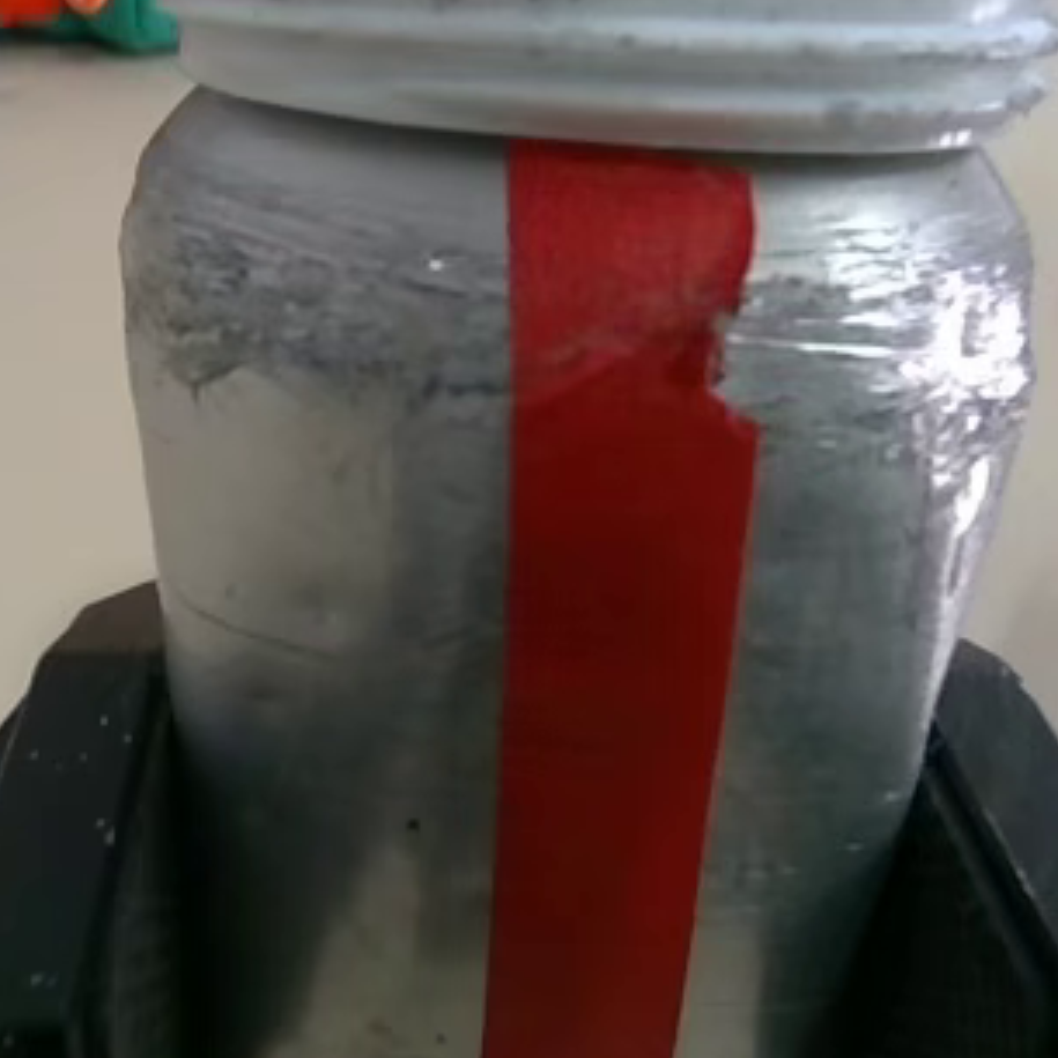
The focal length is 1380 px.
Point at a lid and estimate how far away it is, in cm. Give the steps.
Location: (719, 22)
Edges: (166, 0), (1057, 31)
Size in pixels = sqrt((1057 - 166)**2 + (31 - 0)**2) = 892 px
True size ~ 4.1 cm
Distance = focal length * true size / size in pixels = 1380 * 4.1 / 892 = 6.3 cm
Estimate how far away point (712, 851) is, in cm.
6.4
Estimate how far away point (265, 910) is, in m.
0.071
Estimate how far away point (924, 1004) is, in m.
0.068
